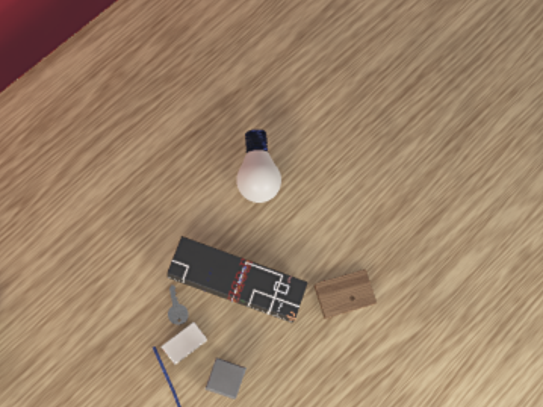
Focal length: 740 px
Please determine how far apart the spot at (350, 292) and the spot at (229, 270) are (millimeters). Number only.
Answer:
141
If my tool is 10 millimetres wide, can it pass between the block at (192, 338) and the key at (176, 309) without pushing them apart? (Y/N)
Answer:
N.
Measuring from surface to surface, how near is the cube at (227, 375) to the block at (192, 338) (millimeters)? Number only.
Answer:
22
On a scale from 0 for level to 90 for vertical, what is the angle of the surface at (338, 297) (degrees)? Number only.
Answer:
0
